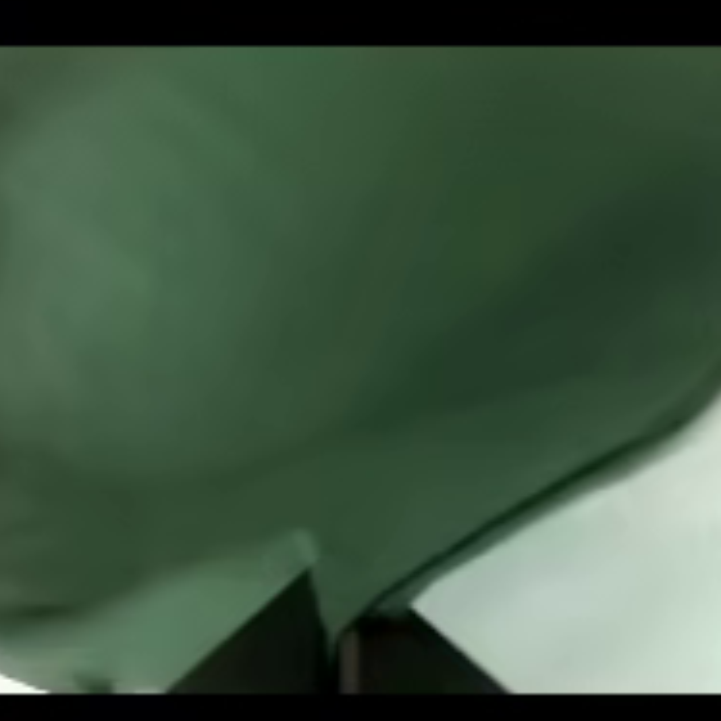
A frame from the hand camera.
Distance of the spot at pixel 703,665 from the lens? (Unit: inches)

That's 11.4 in.

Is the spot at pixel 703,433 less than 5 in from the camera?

no

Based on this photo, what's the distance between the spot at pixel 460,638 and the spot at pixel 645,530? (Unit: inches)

It comes to 3.9 in.

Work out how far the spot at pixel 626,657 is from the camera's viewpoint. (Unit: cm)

That's 30.8 cm.

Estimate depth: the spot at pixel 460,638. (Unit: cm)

Depth: 35.6 cm.

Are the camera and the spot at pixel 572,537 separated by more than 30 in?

no

